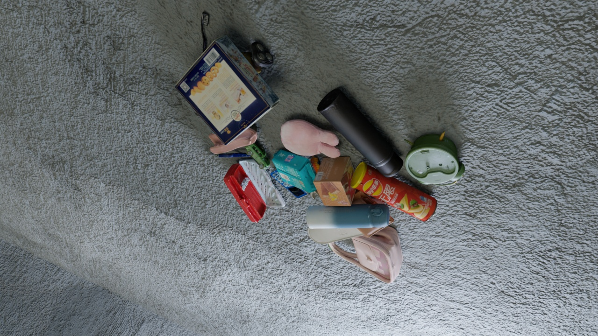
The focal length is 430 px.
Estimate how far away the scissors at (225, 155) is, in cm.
122.4
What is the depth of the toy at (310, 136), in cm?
106.6
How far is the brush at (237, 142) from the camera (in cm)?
114.7
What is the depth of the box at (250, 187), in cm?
127.5
